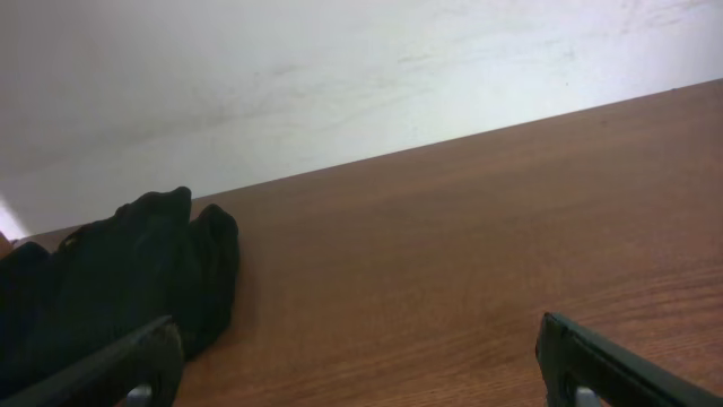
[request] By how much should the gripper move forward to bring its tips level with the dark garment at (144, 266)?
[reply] 185 mm.
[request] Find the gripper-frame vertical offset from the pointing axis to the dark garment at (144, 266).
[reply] Down by 112 mm.
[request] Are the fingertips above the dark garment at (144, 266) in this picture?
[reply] No.
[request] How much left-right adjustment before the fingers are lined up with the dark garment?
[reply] Left by 186 mm.
